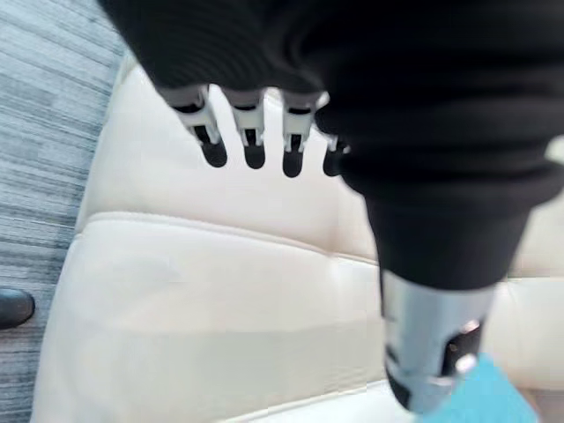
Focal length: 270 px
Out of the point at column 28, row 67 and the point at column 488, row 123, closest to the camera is the point at column 488, row 123.
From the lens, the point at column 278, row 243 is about 12.3 inches away.
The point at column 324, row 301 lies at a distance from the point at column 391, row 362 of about 10.1 inches.
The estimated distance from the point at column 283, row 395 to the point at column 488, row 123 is 12.4 inches.
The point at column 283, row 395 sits 11.1 inches from the camera.
